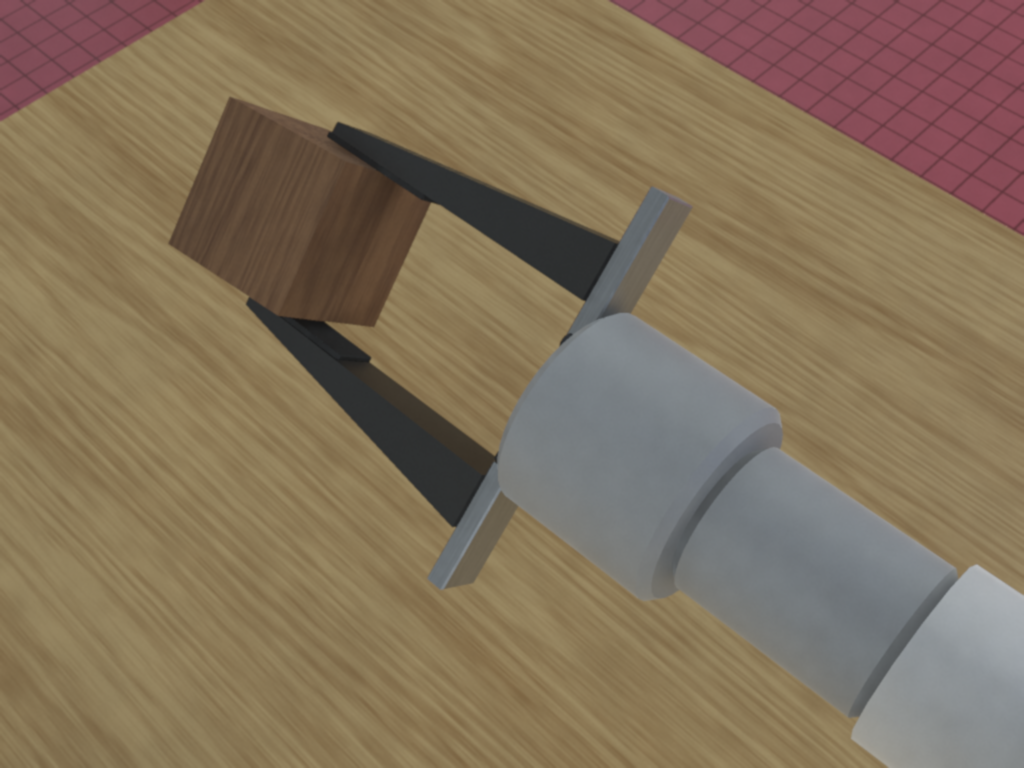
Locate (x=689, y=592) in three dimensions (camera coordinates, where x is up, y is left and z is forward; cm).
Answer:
(-5.0, -4.3, 31.4)

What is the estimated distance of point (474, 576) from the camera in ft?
1.193

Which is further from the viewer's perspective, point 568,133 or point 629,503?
point 568,133

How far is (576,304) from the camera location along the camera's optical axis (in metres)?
0.486

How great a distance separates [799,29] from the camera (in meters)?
1.802

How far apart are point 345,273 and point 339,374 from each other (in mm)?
30

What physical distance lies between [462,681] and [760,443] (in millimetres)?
134

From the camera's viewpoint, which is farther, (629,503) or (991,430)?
(991,430)

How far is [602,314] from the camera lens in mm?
332

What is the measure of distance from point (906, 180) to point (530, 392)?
0.865 ft

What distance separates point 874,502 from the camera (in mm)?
431

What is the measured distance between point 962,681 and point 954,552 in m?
0.154

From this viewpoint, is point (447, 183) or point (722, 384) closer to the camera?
point (722, 384)

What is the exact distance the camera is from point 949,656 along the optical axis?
275mm

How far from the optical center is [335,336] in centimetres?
38.5

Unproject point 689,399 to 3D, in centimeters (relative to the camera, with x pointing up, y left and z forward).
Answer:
(-0.4, -4.2, 30.9)

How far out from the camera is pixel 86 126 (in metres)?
0.554

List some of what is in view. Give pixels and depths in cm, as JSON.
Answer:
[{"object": "cube", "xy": [296, 219], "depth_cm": 36.0}]
